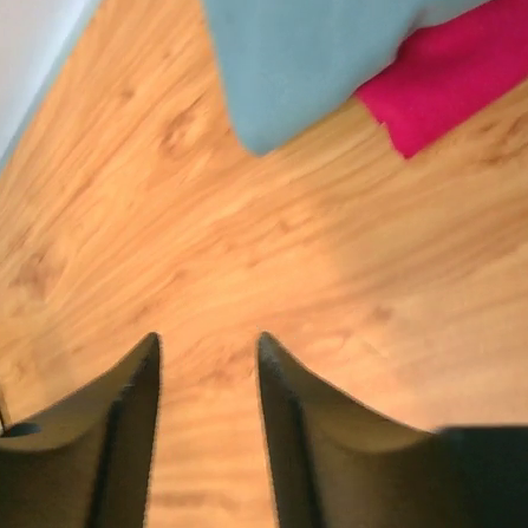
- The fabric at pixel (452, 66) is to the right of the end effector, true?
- Yes
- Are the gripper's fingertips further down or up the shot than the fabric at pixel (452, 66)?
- Down
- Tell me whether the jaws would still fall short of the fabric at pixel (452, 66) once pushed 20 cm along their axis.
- No
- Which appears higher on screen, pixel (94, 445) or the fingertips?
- The fingertips
